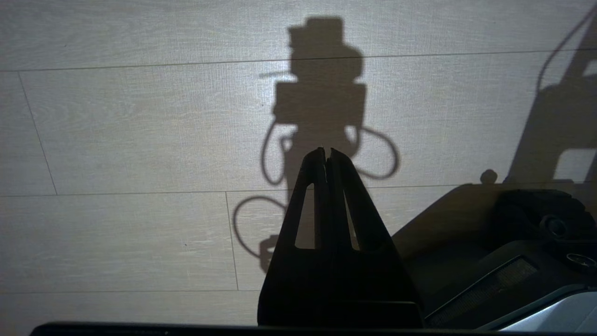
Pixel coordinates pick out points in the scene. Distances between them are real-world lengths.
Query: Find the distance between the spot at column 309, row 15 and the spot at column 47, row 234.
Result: about 56.8 centimeters
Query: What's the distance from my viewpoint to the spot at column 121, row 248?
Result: about 53.1 centimeters
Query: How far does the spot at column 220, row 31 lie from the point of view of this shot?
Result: about 41.6 centimeters
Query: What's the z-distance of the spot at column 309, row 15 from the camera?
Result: about 40.7 centimeters
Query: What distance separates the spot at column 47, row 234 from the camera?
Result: about 52.8 centimeters
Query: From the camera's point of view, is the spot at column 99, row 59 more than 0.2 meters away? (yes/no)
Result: yes
